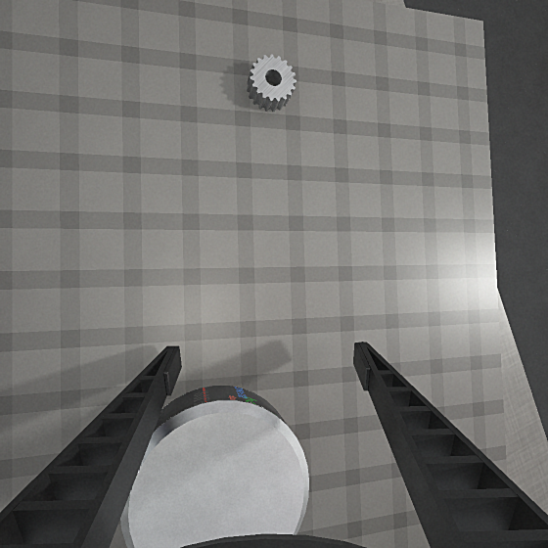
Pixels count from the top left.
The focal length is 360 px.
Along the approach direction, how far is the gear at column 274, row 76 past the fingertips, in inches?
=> 2.8 inches
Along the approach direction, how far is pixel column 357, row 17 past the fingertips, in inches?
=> 4.2 inches
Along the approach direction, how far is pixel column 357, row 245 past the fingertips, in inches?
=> 2.0 inches
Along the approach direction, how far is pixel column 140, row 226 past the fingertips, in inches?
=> 1.1 inches
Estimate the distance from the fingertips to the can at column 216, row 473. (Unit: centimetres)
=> 5.8 centimetres
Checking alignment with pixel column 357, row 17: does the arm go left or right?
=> right
